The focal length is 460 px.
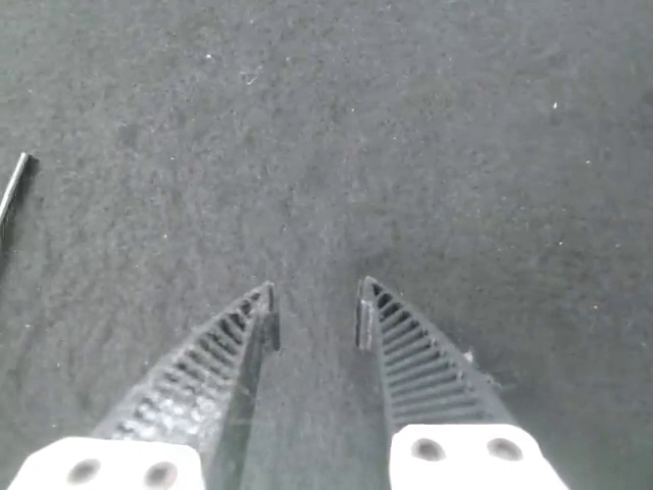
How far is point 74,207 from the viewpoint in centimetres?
17.4

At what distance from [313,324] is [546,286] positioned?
0.07 meters

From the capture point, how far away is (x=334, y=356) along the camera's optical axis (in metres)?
0.15

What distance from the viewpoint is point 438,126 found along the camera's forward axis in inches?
6.20

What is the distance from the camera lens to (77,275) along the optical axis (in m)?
0.17

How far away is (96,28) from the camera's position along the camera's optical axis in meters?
0.19

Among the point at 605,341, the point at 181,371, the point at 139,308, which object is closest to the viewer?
the point at 181,371

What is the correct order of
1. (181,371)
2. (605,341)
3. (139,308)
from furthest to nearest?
(139,308) > (605,341) > (181,371)

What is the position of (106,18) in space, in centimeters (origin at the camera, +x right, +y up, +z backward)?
(-8.7, 8.9, -18.9)

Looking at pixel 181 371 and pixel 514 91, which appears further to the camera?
pixel 514 91

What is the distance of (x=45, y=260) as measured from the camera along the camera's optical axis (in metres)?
0.17

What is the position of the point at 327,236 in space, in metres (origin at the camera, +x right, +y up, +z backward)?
(0.002, 0.001, -0.156)

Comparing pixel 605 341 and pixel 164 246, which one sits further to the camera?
pixel 164 246

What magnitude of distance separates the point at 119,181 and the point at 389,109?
4.02 inches

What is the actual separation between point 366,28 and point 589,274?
0.11 metres

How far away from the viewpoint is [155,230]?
0.548 feet

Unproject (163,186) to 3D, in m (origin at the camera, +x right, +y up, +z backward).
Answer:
(-0.057, 0.019, -0.170)

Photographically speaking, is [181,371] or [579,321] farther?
[579,321]

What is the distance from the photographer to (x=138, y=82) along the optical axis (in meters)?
0.18

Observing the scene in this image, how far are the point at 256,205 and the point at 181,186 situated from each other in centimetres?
3.0

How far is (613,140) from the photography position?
0.15 metres

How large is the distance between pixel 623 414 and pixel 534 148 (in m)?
0.08

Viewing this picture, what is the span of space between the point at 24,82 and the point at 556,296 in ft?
0.70
